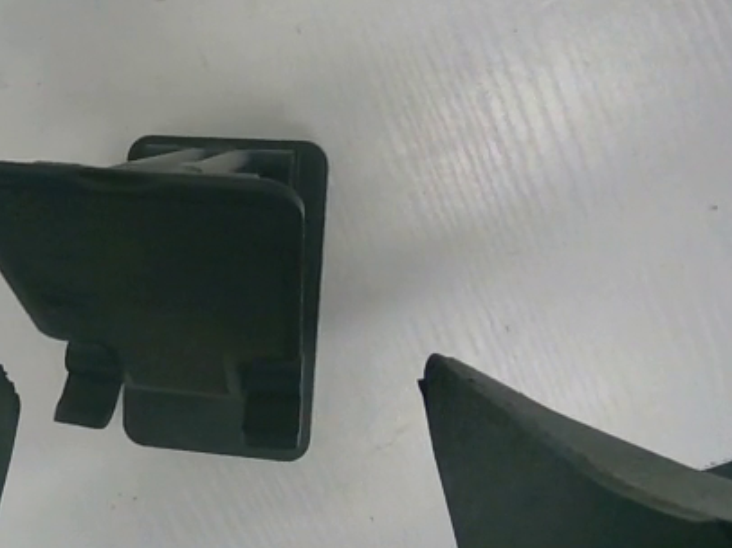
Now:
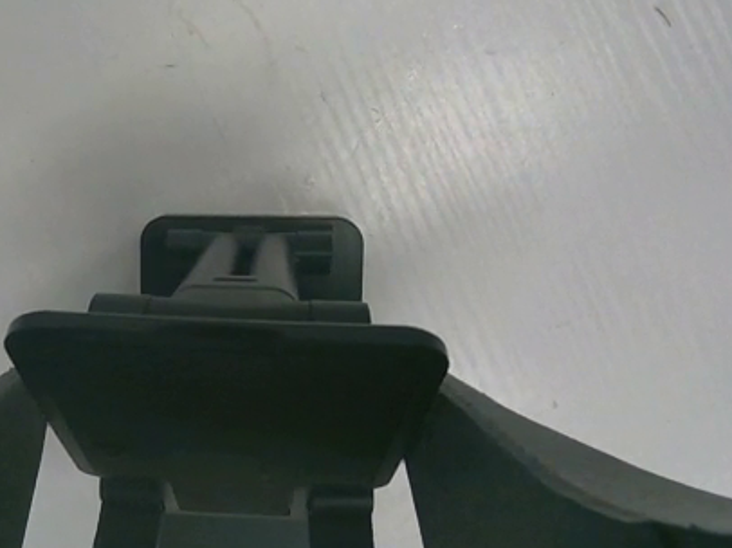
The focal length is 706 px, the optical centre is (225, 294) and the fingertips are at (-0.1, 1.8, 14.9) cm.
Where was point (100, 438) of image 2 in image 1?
[45, 291]
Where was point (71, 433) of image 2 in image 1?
[19, 283]
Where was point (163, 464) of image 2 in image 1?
[96, 318]
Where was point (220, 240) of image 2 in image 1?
[188, 150]
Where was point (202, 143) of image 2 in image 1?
[188, 71]
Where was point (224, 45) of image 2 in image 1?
out of view
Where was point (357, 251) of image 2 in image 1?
[321, 173]
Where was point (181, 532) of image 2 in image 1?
[148, 418]
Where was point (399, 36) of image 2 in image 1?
out of view
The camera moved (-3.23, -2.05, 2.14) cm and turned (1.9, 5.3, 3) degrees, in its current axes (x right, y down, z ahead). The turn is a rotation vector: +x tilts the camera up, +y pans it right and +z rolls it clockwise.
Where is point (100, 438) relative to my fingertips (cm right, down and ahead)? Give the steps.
Same point in image 1: (45, 291)
Lens distortion: small
Without the rotation = (45, 291) rotated by (-1.9, -5.3, -3) degrees = (-26, 326)
Shift in x = -26 - 100 = -126 px
Pixels from centre = -26 - 225 = -251 px
Depth = (focal length * move right - pixels from centre * move ahead) / shift = (706 * (-3.23) - (-251) * 2.14) / (-126) = (-2280.38 - (-537.14)) / (-126) = -1743.24 / (-126) = 13.8 cm
Right of the camera = (x - centre x) * depth / focal length = (100 - 225) * 13.8 / 706 = -2.4 cm
Down from the camera = (y - centre y) * depth / focal length = (438 - 294) * 13.8 / 706 = 2.8 cm
From the fingertips = (right, down, depth) - fingertips = (-2.4, 2.8, 13.8) - (-0.1, 1.8, 14.9) = (-2.3, 1.0, -1.1) cm
Would the fingertips close on that exact spot? maybe
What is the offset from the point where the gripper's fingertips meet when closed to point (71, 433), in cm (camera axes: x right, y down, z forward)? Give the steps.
Same point in image 1: (19, 283)
Lens distortion: small
Without the rotation = (19, 283) rotated by (-1.9, -5.3, -3) degrees = (-54, 319)
Shift in x = -54 - 71 = -125 px
Pixels from centre = -54 - 225 = -279 px
Depth = (focal length * move right - pixels from centre * move ahead) / shift = (706 * (-3.23) - (-279) * 2.14) / (-125) = (-2280.38 - (-597.06)) / (-125) = -1683.32 / (-125) = 13.5 cm
Right of the camera = (x - centre x) * depth / focal length = (71 - 225) * 13.5 / 706 = -2.9 cm
Down from the camera = (y - centre y) * depth / focal length = (433 - 294) * 13.5 / 706 = 2.7 cm
From the fingertips = (right, down, depth) - fingertips = (-2.9, 2.7, 13.5) - (-0.1, 1.8, 14.9) = (-2.8, 0.9, -1.4) cm
Would the fingertips close on that exact spot? maybe
